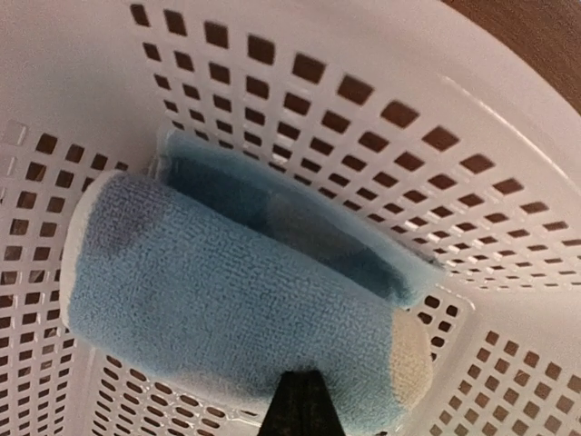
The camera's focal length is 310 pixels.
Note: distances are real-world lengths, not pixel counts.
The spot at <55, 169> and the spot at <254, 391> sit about 105 mm from each other.
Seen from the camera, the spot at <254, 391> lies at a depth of 89 mm.
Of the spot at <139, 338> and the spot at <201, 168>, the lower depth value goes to the spot at <139, 338>.
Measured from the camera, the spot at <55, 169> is 85 mm away.
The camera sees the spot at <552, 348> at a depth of 98 mm.
